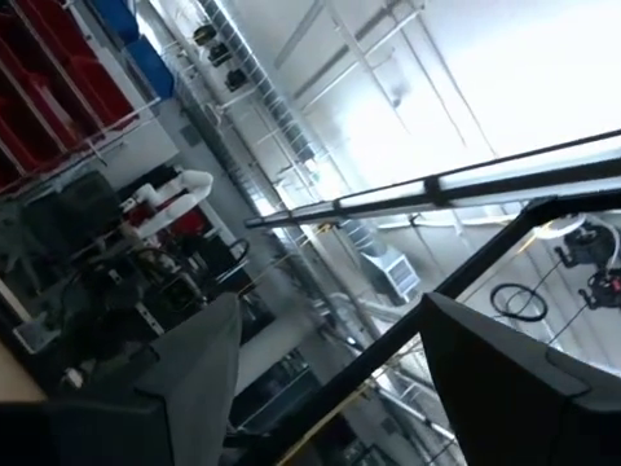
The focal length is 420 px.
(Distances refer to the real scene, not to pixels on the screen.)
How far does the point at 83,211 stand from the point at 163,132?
1.762 meters

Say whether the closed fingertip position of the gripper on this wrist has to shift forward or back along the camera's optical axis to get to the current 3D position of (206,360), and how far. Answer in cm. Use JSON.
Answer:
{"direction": "back", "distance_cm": 3.5}

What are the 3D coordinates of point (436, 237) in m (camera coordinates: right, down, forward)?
(1.313, 0.048, 4.438)

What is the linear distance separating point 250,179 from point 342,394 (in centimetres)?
488.3

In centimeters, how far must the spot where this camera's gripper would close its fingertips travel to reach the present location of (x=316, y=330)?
589.4

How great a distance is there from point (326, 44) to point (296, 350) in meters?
3.771

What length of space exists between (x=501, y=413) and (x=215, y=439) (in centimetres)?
5.4

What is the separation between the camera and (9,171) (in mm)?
3119

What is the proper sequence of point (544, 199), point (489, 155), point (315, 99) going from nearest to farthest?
point (544, 199) < point (489, 155) < point (315, 99)

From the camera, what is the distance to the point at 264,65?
467.1cm

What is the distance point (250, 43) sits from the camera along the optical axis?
4.615 m

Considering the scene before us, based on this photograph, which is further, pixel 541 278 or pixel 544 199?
pixel 541 278

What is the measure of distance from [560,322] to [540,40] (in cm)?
234.0

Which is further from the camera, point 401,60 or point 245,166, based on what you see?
point 245,166

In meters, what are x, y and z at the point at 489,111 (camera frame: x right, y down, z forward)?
(1.273, -0.862, 3.036)

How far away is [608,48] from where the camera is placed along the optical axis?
2.256 meters

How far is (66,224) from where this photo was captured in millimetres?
3412

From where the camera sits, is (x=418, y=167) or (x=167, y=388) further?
(x=418, y=167)

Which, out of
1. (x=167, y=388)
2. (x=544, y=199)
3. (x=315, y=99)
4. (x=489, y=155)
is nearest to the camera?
(x=167, y=388)

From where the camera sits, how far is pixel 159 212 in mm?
2739

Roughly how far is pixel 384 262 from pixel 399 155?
1438mm

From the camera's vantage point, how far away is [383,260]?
196.34 inches

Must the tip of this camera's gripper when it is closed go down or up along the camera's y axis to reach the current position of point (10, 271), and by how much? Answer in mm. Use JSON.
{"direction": "down", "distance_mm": 269}

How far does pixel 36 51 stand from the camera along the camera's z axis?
131.14 inches

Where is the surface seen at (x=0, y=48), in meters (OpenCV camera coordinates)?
(-2.410, -1.435, 3.124)

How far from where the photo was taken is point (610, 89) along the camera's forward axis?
2.351 meters

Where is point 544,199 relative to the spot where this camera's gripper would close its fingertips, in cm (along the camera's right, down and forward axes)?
(56.6, -10.1, 93.7)
